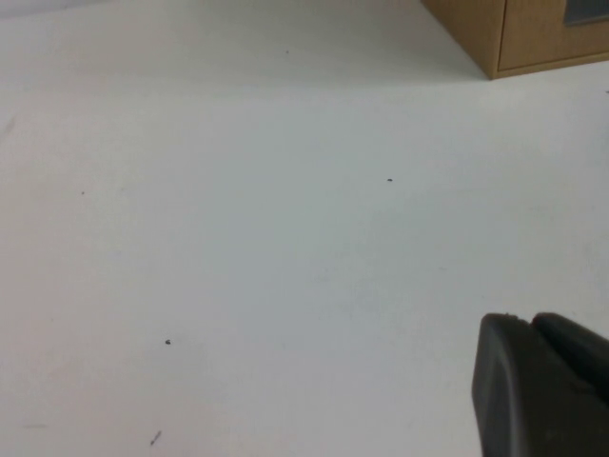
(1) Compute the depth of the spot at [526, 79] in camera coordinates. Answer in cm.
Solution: 37 centimetres.
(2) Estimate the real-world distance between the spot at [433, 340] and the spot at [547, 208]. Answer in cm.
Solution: 10 centimetres.
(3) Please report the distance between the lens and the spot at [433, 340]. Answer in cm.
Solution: 22 centimetres.
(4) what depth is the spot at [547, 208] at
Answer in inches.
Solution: 11 inches.
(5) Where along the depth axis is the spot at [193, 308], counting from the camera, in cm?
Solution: 25 centimetres.
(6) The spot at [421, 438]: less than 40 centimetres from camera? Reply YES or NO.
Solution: YES.
